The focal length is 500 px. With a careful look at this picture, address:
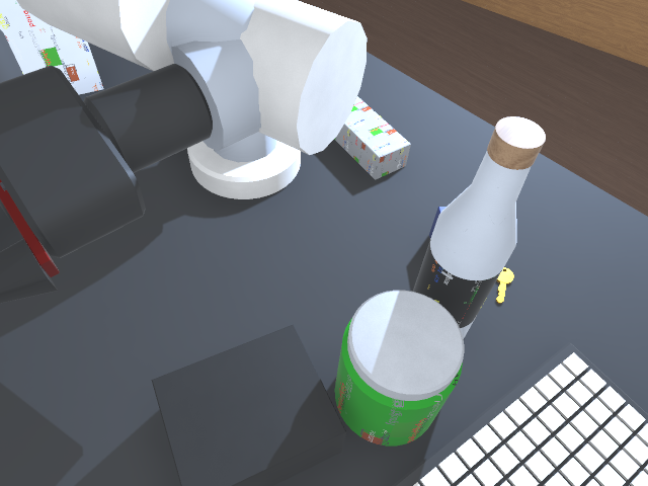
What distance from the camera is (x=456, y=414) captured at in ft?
1.403

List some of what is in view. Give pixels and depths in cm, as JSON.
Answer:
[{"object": "jar", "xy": [397, 367], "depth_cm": 33.7}, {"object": "bottle", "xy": [480, 225], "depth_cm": 34.3}, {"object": "key", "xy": [503, 281], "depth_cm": 51.2}]

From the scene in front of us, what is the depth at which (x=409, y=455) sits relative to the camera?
0.405 m

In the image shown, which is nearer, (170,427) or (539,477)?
(170,427)

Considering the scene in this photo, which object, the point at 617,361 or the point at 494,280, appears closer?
the point at 494,280

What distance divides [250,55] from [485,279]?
9.20 inches

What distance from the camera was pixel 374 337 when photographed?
0.350 m

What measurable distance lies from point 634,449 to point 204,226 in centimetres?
44.5

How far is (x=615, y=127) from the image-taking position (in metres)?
2.120

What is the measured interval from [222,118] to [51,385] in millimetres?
278

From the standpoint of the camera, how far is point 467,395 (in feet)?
1.440

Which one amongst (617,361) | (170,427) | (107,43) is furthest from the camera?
(617,361)

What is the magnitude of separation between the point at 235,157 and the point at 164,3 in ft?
0.788

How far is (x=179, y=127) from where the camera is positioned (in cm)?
33.1

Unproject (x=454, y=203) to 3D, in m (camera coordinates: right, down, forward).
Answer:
(0.094, -0.029, 0.363)

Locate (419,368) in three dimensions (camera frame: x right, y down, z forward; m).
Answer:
(0.065, 0.084, 0.337)

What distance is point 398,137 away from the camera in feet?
1.955

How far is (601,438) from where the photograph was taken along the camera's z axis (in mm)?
404
